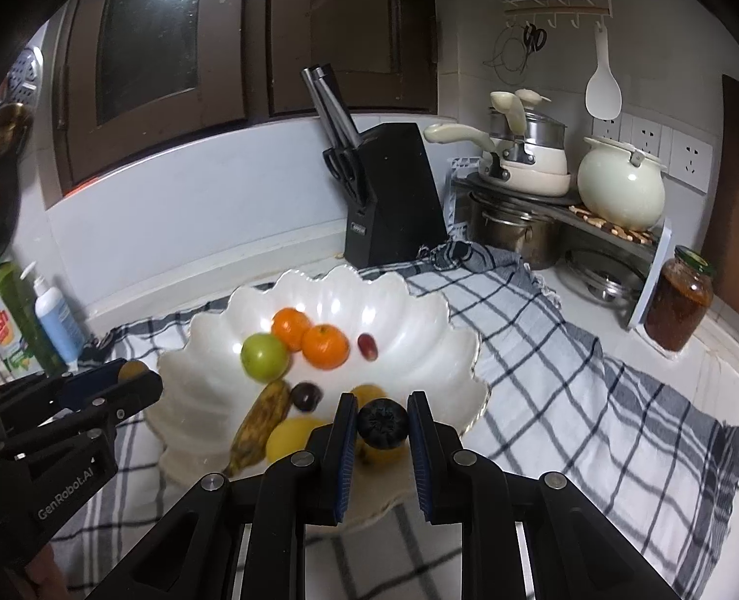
range to the checked cloth located at x=548, y=338 - 31.5 cm
which farther the spotted banana located at x=262, y=425 or the white scalloped bowl located at x=426, y=338 - the white scalloped bowl
estimated 3D distance, the checked cloth located at x=548, y=338 to the white scalloped bowl located at x=426, y=338 - 16.0 cm
depth reading for the green apple located at x=263, y=355 - 26.6 cm
closer one (the dark blueberry located at x=382, y=423, the surface at x=390, y=348) - the dark blueberry located at x=382, y=423
the surface at x=228, y=145 depth value - 37.5 cm
